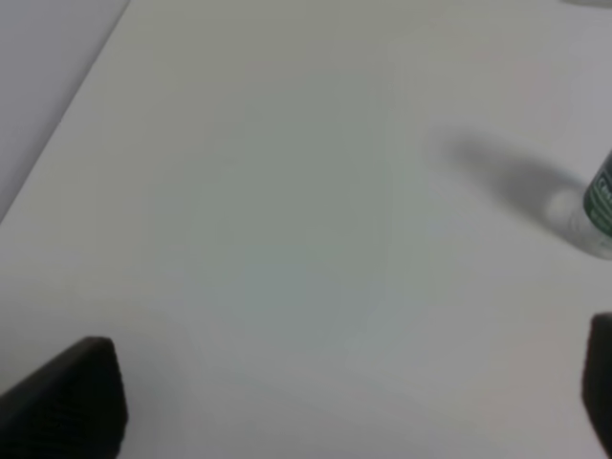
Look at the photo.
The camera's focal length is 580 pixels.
distance from camera to the point at x=59, y=266 = 41.6 cm
the point at x=15, y=274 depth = 41.1 cm
the point at x=81, y=329 to the point at x=253, y=193 straight line = 16.0 cm
